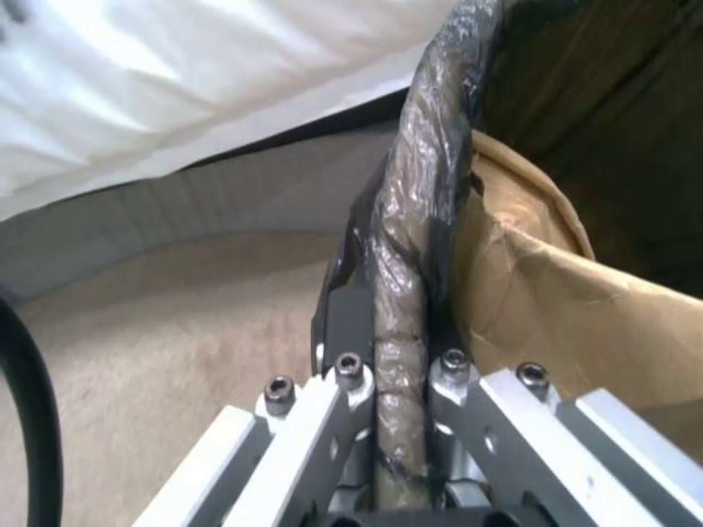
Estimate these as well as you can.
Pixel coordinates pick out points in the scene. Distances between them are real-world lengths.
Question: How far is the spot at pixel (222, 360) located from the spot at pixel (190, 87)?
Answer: I'd say 13.9 inches.

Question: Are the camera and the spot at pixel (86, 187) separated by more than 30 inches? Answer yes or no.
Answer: no

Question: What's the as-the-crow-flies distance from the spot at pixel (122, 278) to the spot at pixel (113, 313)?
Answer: I'd say 2.6 inches.

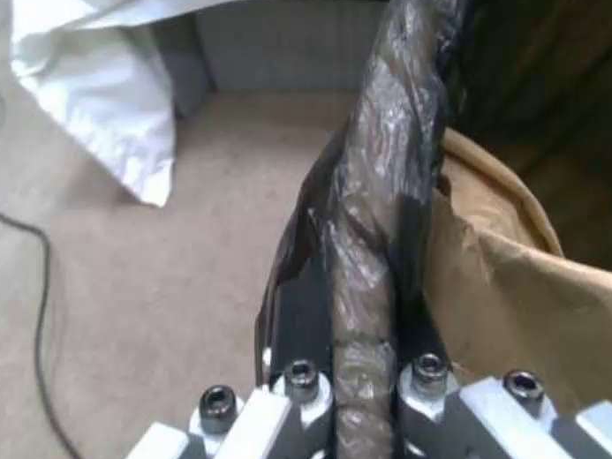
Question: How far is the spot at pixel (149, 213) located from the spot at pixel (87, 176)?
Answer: I'd say 7.3 inches.

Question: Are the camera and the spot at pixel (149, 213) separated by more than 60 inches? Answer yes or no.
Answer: no

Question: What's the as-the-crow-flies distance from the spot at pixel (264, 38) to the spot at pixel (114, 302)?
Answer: I'd say 17.7 inches.

